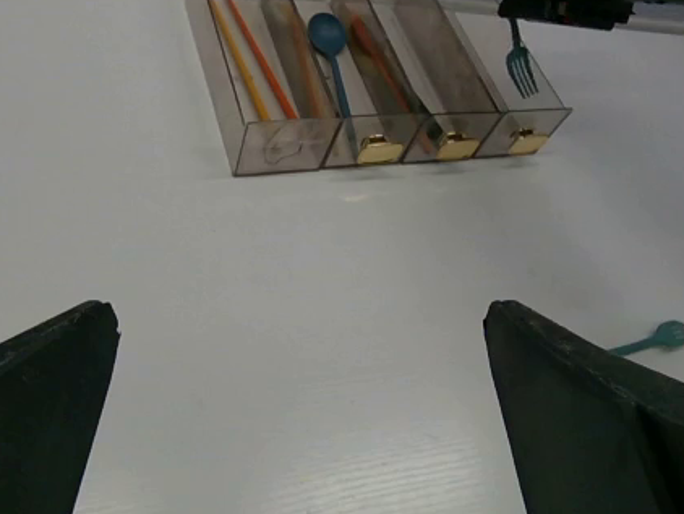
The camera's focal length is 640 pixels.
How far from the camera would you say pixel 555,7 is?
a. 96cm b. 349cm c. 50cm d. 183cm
c.
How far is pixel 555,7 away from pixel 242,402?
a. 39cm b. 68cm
a.
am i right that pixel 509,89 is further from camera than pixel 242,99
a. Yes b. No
a.
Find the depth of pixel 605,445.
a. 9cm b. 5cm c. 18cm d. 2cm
a.
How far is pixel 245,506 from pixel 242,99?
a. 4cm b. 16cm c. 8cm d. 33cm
d.
